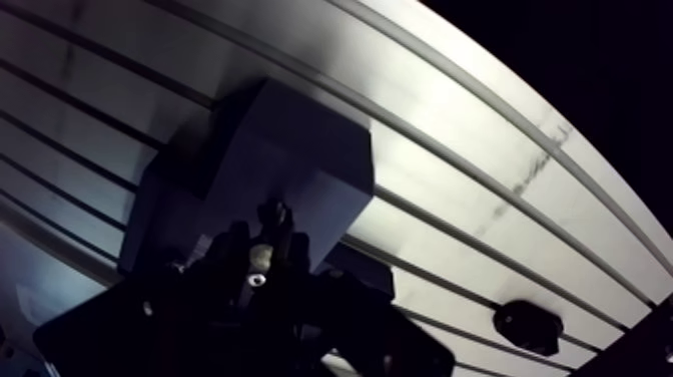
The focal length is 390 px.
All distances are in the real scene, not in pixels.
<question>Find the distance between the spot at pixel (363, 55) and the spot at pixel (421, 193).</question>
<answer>The 3D distance between the spot at pixel (363, 55) and the spot at pixel (421, 193) comes to 4.2 inches.</answer>
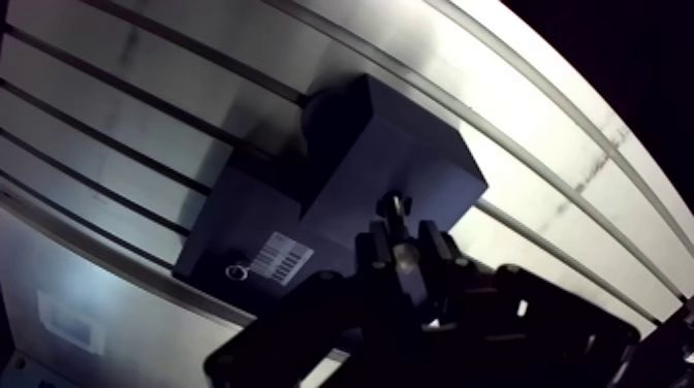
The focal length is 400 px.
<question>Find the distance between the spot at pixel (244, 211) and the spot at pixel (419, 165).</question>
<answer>The 3D distance between the spot at pixel (244, 211) and the spot at pixel (419, 165) comes to 5.8 inches.</answer>
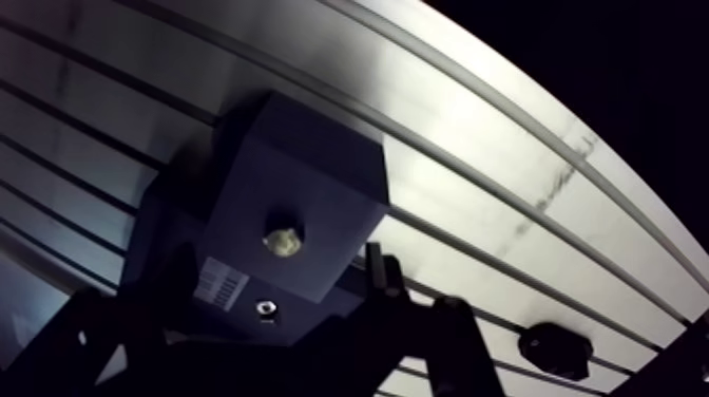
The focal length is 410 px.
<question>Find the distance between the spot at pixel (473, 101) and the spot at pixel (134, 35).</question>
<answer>The 3D distance between the spot at pixel (473, 101) and the spot at pixel (134, 35) comes to 8.4 inches.</answer>
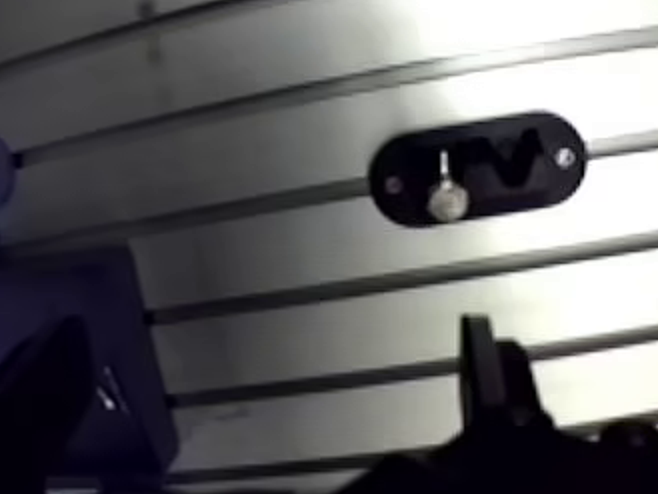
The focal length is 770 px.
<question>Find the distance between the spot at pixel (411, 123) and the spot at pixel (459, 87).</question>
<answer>The 3D distance between the spot at pixel (411, 123) and the spot at pixel (459, 87) comes to 1.1 inches.</answer>
